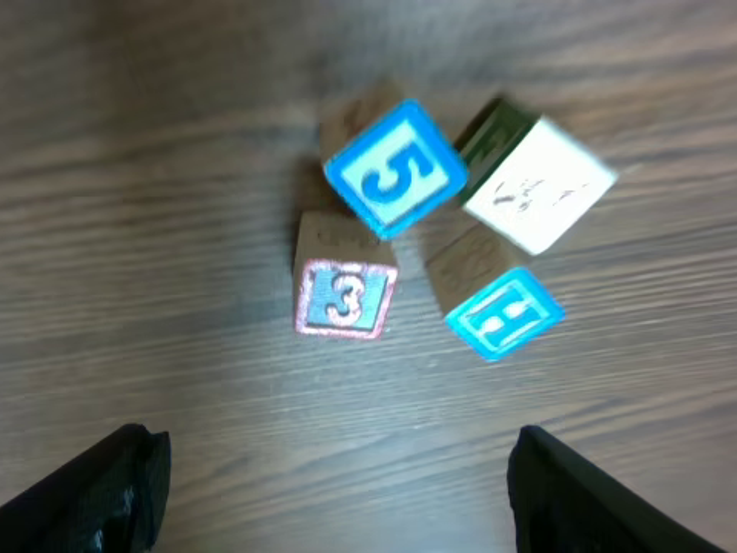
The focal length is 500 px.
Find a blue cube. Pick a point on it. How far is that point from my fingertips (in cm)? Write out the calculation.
Where the fingertips would meet: at (316, 454), depth ≈ 9.5 cm
Blue cube: at (396, 174), depth ≈ 13.5 cm
Forward = object depth − fingertip depth = 13.5 − 9.5 = 4.0 cm
Right of the fingertips ≈ 2.1 cm
Down from the fingertips ≈ -6.2 cm
Straight-line distance = √(forward² + right² + down²) = √(4.0² + 2.1² + (-6.2)²) = 7.7 cm
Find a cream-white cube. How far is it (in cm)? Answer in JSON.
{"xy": [539, 177], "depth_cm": 13.7}
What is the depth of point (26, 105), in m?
0.15
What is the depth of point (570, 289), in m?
0.20
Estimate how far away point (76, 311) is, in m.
0.19
